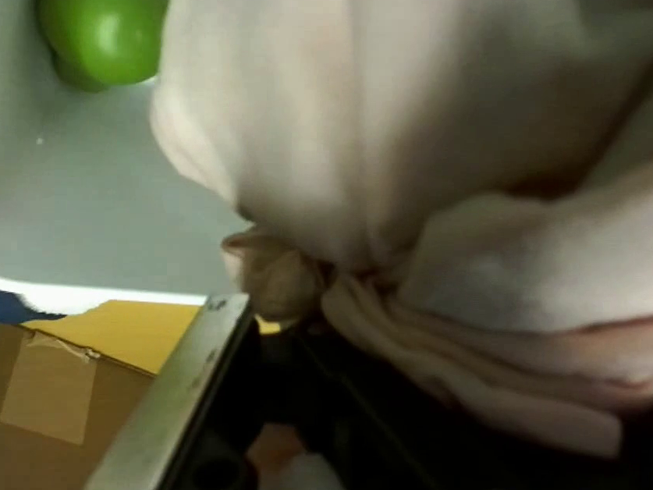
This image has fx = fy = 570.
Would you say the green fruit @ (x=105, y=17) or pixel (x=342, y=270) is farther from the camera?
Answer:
the green fruit @ (x=105, y=17)
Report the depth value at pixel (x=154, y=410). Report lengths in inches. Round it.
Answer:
about 4in
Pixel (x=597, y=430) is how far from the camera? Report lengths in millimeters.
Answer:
about 83mm
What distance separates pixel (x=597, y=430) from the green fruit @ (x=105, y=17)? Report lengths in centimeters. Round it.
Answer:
about 25cm
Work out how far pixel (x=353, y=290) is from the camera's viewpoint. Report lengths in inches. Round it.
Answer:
about 4in
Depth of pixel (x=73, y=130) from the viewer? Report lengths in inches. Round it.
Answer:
about 11in
